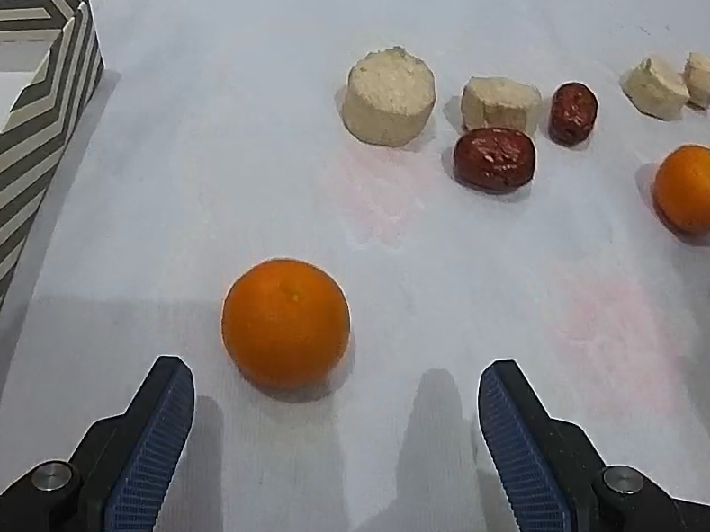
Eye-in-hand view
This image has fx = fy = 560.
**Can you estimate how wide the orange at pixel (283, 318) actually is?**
approx. 3.0 cm

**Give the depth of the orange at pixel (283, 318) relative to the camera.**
approx. 12.5 cm

